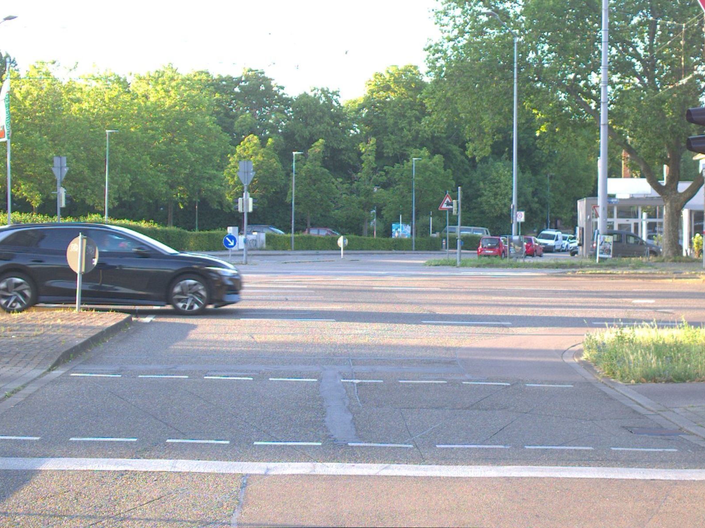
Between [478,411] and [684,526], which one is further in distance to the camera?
[478,411]

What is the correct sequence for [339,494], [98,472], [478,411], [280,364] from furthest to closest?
[280,364]
[478,411]
[98,472]
[339,494]

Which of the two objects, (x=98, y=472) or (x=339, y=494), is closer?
(x=339, y=494)

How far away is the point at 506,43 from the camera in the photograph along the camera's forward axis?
216ft

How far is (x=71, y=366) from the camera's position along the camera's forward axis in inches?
657

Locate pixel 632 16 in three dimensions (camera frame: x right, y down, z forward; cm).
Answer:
(1175, -1033, 6335)

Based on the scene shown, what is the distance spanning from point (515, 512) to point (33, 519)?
273 centimetres

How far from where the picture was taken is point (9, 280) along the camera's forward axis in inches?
1021

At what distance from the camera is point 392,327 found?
949 inches

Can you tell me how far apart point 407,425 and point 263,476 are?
3078 mm

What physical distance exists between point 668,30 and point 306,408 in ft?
186

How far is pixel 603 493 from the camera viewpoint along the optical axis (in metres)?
9.52

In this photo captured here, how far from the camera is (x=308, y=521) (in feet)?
27.4

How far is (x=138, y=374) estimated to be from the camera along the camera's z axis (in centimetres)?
1622

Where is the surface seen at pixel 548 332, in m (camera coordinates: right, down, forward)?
(3.12, 1.09, 24.06)

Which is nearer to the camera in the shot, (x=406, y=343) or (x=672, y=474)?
(x=672, y=474)

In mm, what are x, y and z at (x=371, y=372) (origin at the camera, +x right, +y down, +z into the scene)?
(207, 1203, 16782)

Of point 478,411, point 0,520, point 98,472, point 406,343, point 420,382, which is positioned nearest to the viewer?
point 0,520

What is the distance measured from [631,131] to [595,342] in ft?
148

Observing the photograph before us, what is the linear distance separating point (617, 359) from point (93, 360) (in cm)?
604

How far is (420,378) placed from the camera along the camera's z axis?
16555 millimetres

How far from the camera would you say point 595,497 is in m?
9.29

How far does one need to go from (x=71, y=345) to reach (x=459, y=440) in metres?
7.36
